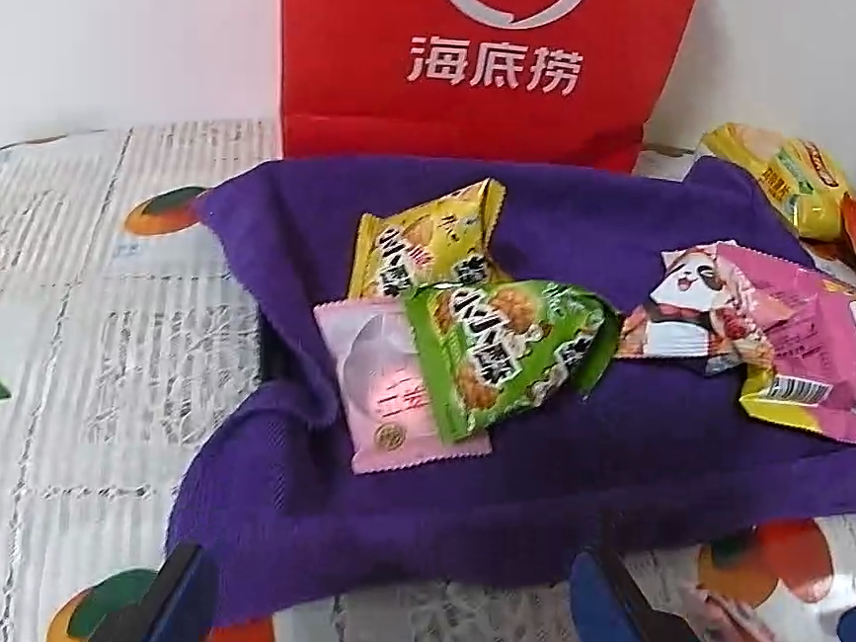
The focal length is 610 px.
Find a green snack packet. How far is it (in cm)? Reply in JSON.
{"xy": [494, 350], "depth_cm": 22.2}
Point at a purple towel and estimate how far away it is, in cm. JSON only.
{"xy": [659, 457], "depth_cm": 24.4}
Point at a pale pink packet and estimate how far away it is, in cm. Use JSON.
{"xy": [367, 337], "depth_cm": 24.5}
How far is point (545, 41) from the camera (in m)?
0.27
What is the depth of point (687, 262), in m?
0.25
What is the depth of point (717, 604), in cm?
20.4
